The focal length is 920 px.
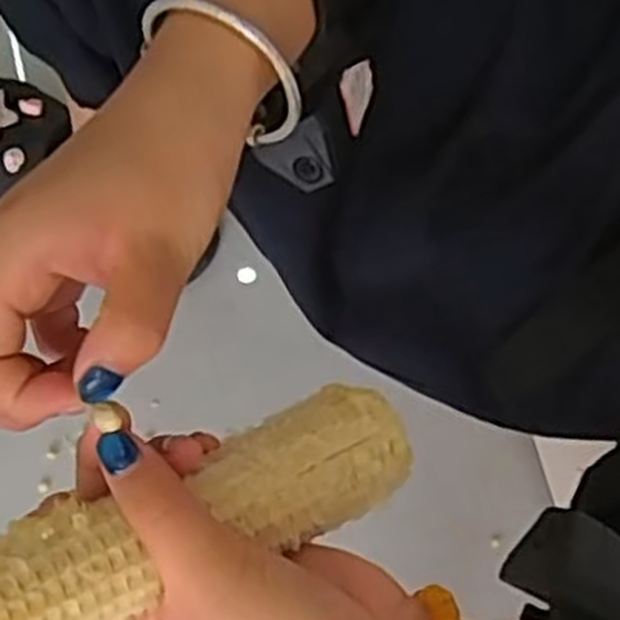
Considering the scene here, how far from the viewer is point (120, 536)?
0.823 feet

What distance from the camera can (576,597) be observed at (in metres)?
0.284

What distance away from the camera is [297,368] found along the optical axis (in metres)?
0.925

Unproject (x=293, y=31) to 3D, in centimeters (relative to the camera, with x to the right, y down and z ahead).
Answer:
(-0.7, -9.2, 32.8)

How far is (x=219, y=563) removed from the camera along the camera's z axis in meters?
0.246

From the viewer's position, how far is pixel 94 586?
0.243 meters

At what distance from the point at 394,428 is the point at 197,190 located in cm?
10.2

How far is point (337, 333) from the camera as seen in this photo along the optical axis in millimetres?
520

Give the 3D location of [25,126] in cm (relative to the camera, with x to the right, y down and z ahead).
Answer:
(-25.0, -15.8, 80.8)

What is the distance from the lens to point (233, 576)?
0.245m

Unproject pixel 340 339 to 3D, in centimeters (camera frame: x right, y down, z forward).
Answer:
(1.6, 1.8, 52.1)

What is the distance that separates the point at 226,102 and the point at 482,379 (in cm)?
28.6

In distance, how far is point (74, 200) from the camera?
0.820ft

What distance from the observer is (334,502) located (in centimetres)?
28.9
